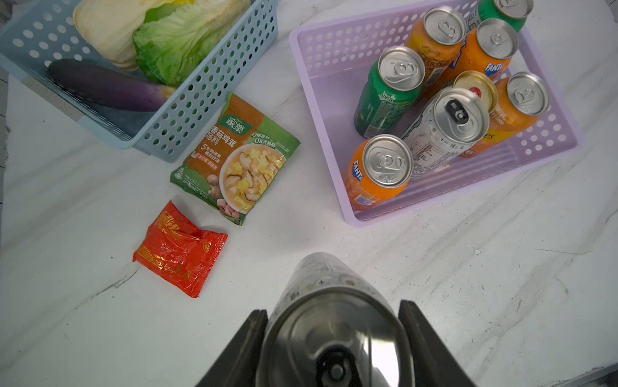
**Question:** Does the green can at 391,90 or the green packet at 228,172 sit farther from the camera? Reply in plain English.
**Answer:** Comparing how far the green can at 391,90 and the green packet at 228,172 are from the camera, the farther is the green packet.

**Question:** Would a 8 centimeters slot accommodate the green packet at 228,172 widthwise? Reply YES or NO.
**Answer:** NO

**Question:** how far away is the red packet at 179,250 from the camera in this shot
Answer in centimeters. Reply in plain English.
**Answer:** From where the picture was taken, the red packet at 179,250 is about 27.7 centimeters away.

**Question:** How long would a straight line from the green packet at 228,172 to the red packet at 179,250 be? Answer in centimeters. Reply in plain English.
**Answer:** The estimated distance from the red packet at 179,250 to the green packet at 228,172 is 11.3 centimeters.

